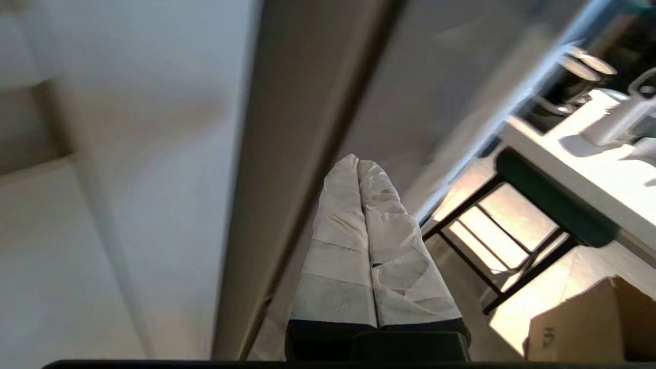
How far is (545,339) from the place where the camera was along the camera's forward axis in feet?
4.27

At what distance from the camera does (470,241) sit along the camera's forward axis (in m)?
1.68

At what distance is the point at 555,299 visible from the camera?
1.56 metres

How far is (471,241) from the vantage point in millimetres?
1679

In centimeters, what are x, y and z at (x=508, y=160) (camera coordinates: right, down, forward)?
(58.8, -9.1, 108.2)

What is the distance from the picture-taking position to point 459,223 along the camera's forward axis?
1.75 m

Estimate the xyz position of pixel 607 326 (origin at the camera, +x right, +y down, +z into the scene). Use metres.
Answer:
(0.908, 0.452, 1.070)

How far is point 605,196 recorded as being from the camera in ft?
1.88

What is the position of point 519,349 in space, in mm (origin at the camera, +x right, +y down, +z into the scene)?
(772, 650, 1325)

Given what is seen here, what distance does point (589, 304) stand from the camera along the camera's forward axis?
1203 mm

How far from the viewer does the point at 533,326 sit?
142.5cm

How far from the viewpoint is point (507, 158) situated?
108.3 cm
